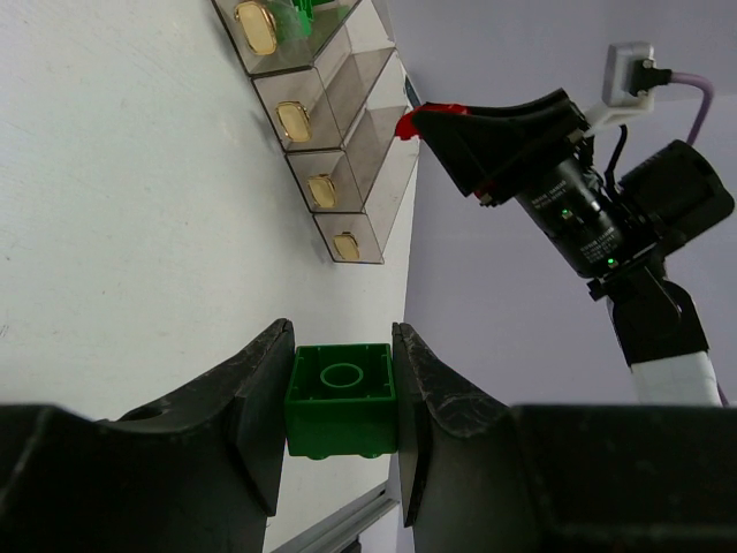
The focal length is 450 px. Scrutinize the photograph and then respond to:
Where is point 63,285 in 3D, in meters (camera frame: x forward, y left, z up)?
(0.256, 0.169, -0.002)

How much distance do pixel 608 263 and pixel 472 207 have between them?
0.513 meters

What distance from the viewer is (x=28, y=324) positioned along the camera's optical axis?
9.41 inches

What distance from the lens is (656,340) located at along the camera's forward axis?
0.353 metres

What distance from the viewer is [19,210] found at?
23.2 cm

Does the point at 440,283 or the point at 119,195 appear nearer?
the point at 119,195

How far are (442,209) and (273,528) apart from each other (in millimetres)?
633

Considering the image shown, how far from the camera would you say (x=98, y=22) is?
0.876 feet

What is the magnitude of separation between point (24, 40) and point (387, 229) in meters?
0.394

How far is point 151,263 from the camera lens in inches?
12.24

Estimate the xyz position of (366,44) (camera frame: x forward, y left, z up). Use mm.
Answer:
(566, -9, 298)

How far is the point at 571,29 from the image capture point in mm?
645

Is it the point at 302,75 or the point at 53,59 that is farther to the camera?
the point at 302,75

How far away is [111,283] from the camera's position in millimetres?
283

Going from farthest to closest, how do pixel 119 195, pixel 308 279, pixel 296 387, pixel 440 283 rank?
pixel 440 283, pixel 308 279, pixel 119 195, pixel 296 387

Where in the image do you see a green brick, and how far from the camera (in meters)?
(341, 392), 0.131 meters

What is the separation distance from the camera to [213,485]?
68 millimetres

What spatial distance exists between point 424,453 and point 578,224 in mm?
340
